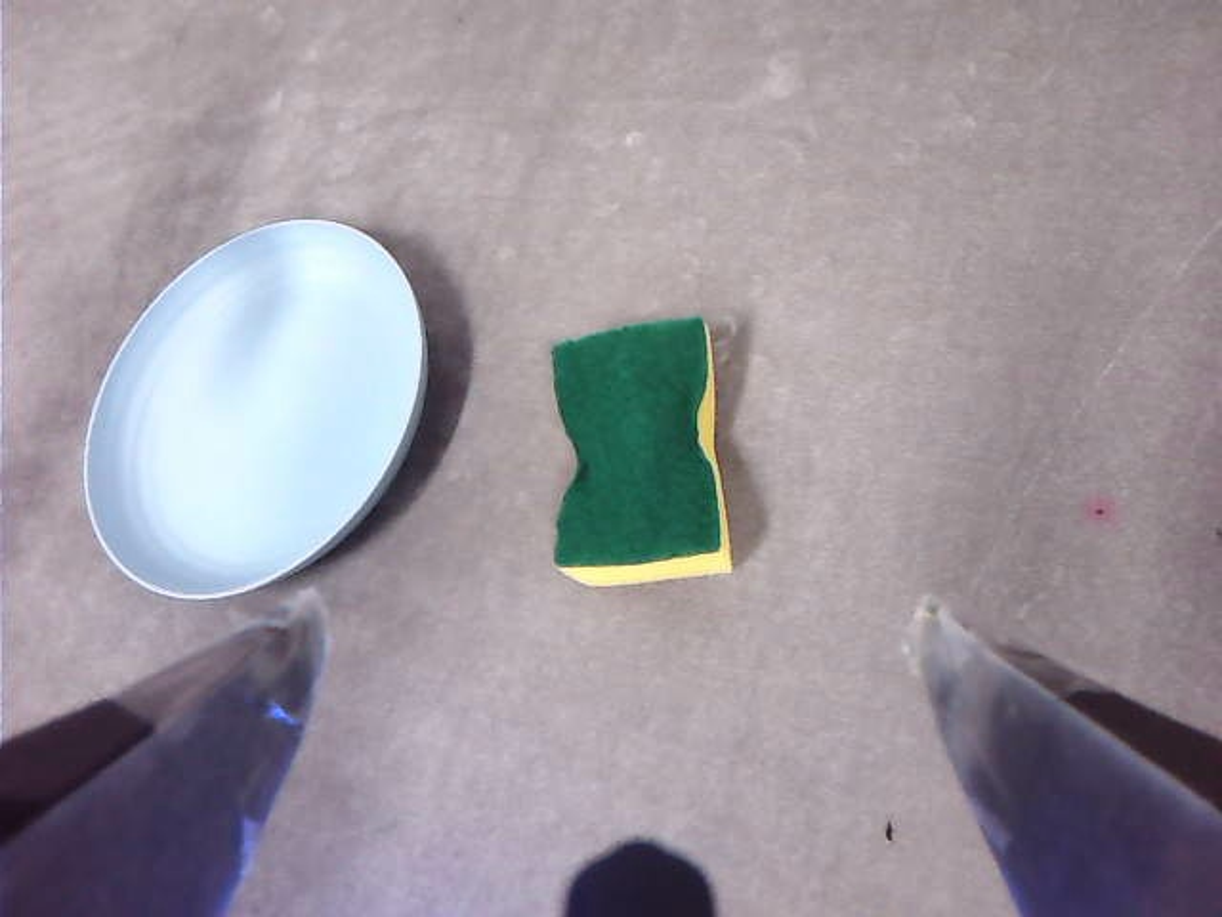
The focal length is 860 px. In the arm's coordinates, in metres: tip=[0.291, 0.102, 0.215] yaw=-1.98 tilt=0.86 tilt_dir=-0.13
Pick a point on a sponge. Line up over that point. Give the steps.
Sponge: at (642, 511)
Going straight down, the gripper lands at: (794, 761)
Offset right in the picture ≈ -0.046 m
Offset up in the picture ≈ 0.088 m
Picture right, in the arm's axes = (cos(yaw), sin(yaw)) = (cos(-1.98), sin(-1.98)) = (-0.398, -0.917)
Picture up, in the arm's axes = (-sin(yaw), cos(yaw)) = (0.917, -0.398)
Move = offset right × picture right + offset up × picture up = -0.046 × (-0.398, -0.917) + 0.088 × (0.917, -0.398) = (0.099, 0.007) m
Target = tip + move = (0.291, 0.102) + (0.099, 0.007) = (0.390, 0.109) m
Distance to move = √(0.099² + 0.007²) = 0.099 m
Lined up before moving (within 0.02 m)? 0.099 ≥ 0.02, so no
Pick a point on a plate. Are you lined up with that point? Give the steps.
Plate: at (252, 425)
Going straight down, the gripper lands at: (794, 761)
Offset right in the picture ≈ -0.263 m
Offset up in the picture ≈ 0.171 m
Picture right, in the arm's axes = (cos(yaw), sin(yaw)) = (cos(-1.98), sin(-1.98)) = (-0.398, -0.917)
Picture up, in the arm's axes = (-sin(yaw), cos(yaw)) = (0.917, -0.398)
Move = offset right × picture right + offset up × picture up = -0.263 × (-0.398, -0.917) + 0.171 × (0.917, -0.398) = (0.261, 0.173) m
Target = tip + move = (0.291, 0.102) + (0.261, 0.173) = (0.552, 0.275) m
Distance to move = √(0.261² + 0.173²) = 0.313 m
Lined up (within 0.02 m)? 0.313 ≥ 0.02, so no
